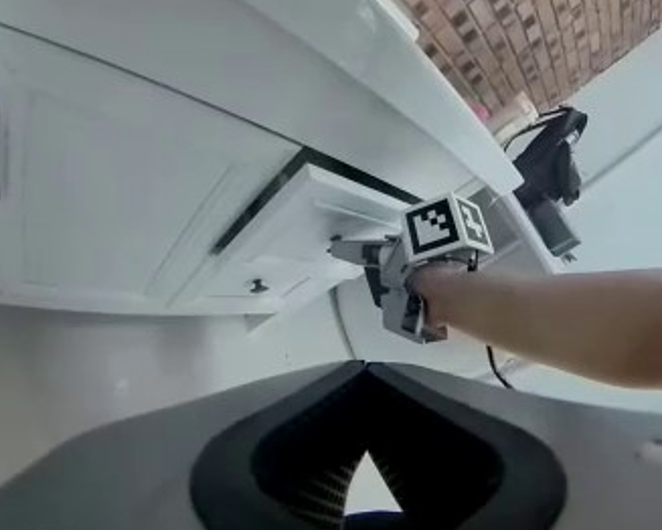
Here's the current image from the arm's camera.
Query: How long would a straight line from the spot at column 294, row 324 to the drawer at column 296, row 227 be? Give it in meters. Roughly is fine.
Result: About 0.60 m, straight-line.
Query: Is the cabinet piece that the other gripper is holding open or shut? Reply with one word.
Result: Open
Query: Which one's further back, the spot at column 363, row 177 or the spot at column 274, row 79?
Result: The spot at column 363, row 177 is further.
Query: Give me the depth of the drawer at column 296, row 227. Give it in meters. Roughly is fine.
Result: It's about 0.41 m away.
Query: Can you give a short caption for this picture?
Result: A hand uses a gripper with a black-and-white marker cube at a white cabinet.
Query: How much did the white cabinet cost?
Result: I can't tell from the photo.
